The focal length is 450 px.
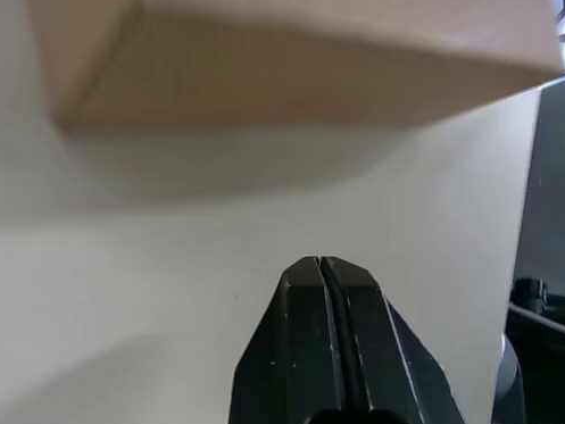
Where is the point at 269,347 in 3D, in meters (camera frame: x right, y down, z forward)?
(-0.002, 0.021, 0.067)

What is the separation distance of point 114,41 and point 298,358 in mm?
59

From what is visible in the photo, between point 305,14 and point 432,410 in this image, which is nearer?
point 432,410

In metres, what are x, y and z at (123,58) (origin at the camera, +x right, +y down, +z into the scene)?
(-0.028, -0.027, 0.080)

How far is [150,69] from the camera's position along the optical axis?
0.281ft

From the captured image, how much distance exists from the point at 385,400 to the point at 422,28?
0.08m

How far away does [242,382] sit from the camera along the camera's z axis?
63 millimetres

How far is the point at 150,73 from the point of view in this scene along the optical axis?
87mm

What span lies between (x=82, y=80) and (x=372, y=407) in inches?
3.08

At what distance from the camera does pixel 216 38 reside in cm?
7.9

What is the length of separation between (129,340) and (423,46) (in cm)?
9.4

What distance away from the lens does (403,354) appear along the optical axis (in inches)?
2.53

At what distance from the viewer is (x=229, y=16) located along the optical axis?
7.4 centimetres

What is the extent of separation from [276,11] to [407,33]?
0.04 meters

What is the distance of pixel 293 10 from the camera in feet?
0.27

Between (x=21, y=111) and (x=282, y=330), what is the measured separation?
0.08m

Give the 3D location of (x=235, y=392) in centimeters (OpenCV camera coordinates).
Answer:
(-0.7, 2.5, 6.2)

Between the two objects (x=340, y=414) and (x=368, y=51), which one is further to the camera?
(x=368, y=51)

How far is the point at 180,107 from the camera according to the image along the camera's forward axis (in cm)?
10.8

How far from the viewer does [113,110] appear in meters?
0.10

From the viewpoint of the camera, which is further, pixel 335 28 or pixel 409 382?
pixel 335 28
